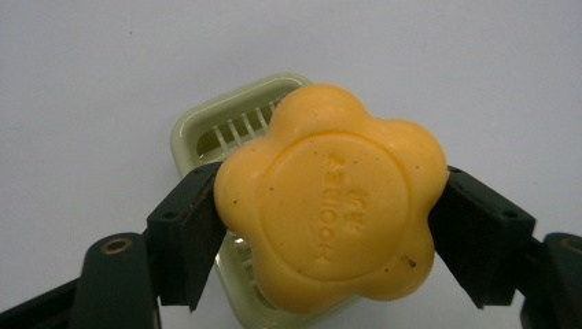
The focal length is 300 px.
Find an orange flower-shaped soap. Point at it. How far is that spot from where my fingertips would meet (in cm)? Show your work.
Where the fingertips would meet: pixel (316, 184), depth ≈ 11.4 cm
Orange flower-shaped soap: pixel (328, 188), depth ≈ 6.9 cm
Forward = object depth - fingertip depth = 6.9 - 11.4 = -4.5 cm
Right of the fingertips ≈ -0.1 cm
Down from the fingertips ≈ -0.2 cm
Total distance = √(forward² + right² + down²) = √((-4.5)² + (-0.1)² + (-0.2)²) = 4.5 cm
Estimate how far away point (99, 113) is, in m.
0.20
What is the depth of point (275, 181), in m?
0.07
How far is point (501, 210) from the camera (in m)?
0.07
